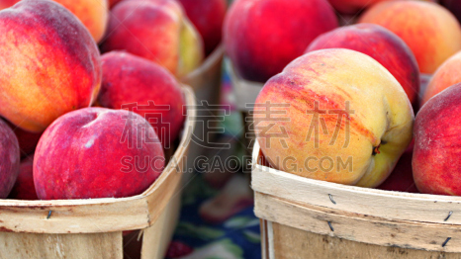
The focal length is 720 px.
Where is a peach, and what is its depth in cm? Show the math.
Location: (334, 119)
Edges: (255, 109), (412, 127)
Span in the image = √((412 - 255)² + (127 - 109)²) = 158 px
True span ≈ 7.8 cm
Depth = focal length × true span / span in the image = 720 × 7.8 / 158 = 35.5 cm
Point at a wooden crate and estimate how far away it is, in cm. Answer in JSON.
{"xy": [30, 251], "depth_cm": 36.2}
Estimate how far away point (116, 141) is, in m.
0.37
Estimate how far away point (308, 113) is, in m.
0.35
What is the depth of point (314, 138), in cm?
35.3
